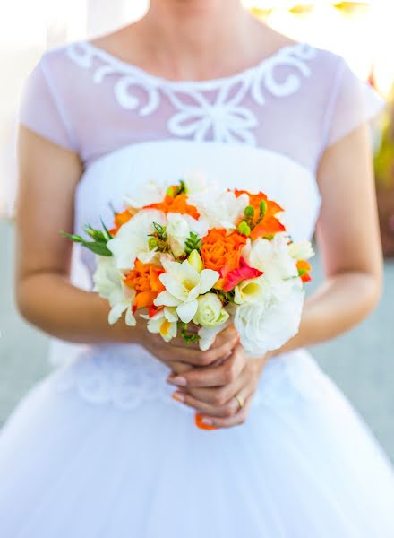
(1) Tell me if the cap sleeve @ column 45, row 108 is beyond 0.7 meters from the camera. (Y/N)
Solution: Y.
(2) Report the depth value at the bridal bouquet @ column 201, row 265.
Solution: 1.01 meters.
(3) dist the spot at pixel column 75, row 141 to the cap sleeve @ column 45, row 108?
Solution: 0.06 meters.
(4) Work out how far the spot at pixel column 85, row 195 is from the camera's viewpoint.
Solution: 1.30 meters.
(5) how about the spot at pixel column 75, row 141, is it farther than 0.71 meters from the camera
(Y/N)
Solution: Y.
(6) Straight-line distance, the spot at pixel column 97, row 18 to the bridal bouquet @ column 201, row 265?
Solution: 0.59 meters.
